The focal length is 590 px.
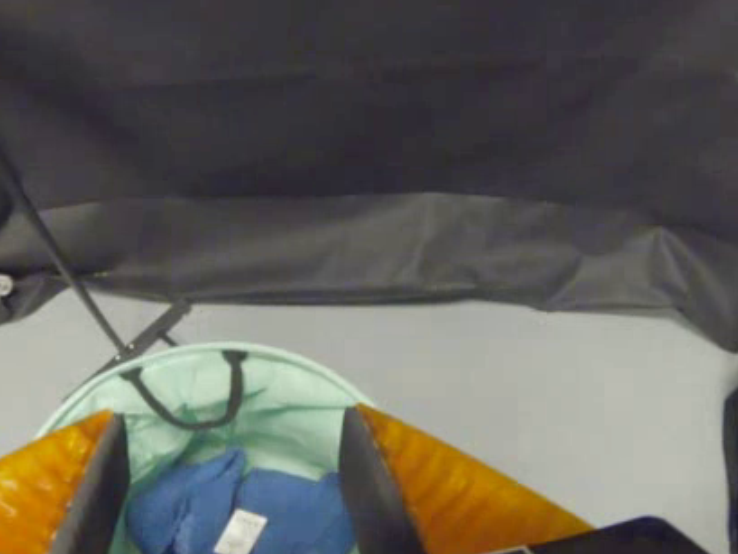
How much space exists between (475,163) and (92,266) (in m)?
0.736

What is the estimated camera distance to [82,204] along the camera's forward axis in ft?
2.980

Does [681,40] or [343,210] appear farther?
[343,210]

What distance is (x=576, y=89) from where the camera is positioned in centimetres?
76.8

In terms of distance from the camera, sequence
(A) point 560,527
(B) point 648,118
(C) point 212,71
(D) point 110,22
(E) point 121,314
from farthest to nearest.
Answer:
(E) point 121,314 > (B) point 648,118 > (C) point 212,71 > (D) point 110,22 > (A) point 560,527

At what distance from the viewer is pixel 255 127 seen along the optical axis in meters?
0.781

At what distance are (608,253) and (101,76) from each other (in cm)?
103.1

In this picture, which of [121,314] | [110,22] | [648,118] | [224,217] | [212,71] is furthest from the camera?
[121,314]

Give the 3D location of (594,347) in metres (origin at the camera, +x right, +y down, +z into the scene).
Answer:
(0.503, 0.187, 1.204)

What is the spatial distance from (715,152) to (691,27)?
307 mm

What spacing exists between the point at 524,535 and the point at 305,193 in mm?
867

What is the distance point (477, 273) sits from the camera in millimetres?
1184

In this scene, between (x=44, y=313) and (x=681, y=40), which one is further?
(x=44, y=313)

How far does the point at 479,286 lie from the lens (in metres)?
1.207

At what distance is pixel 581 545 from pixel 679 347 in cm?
130.9

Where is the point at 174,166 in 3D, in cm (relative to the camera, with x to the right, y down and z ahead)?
(-29.9, -19.1, 83.7)

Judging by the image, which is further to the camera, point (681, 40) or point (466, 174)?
point (466, 174)

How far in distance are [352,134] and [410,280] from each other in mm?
456

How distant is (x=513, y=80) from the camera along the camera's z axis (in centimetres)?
74.7

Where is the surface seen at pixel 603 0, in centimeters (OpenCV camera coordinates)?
(33.0, -38.1, 62.9)

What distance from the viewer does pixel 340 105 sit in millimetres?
760

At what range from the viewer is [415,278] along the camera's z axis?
3.885 ft

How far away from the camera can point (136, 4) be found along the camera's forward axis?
575mm
